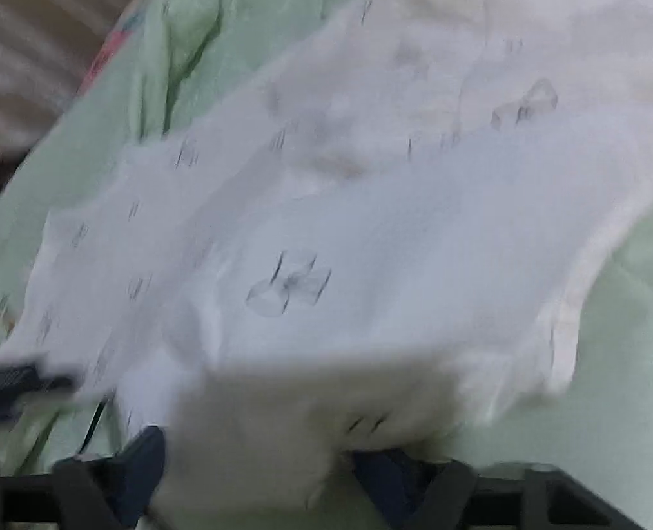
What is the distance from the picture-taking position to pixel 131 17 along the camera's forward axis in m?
0.814

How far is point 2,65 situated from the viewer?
88.7 cm

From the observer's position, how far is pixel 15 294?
0.517 meters

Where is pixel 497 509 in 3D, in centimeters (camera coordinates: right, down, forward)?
(3.4, 4.4, 7.8)

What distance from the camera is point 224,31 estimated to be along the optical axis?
48.3cm

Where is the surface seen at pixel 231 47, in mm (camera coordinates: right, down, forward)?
(-92, -229, 458)

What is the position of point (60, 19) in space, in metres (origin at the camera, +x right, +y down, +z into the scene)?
(-0.683, -0.697, 1.038)

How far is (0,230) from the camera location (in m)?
0.581

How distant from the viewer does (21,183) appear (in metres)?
0.602

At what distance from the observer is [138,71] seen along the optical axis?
0.435 metres

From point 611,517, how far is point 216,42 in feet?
1.761

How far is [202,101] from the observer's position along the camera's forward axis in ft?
1.459

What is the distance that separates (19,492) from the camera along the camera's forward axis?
6.7 centimetres
